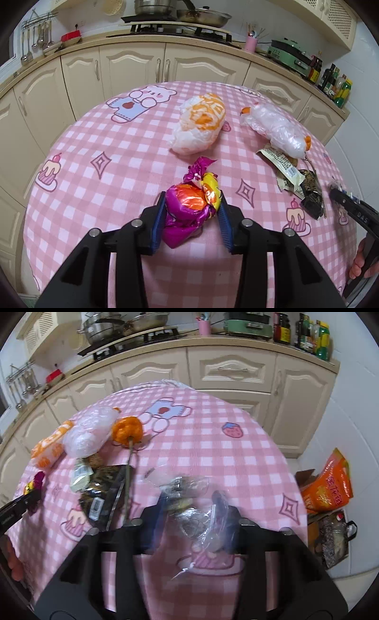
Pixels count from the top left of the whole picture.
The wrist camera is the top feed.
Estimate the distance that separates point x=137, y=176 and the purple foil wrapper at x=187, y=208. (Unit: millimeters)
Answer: The distance is about 66 millimeters.
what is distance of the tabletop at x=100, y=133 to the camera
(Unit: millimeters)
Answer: Depth: 164 millimeters.
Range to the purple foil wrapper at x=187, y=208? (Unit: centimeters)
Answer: Somewhere near 9.7 centimeters.
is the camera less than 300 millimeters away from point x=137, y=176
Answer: Yes
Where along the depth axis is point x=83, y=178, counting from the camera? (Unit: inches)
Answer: About 4.8 inches.
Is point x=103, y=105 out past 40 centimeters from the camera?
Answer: No
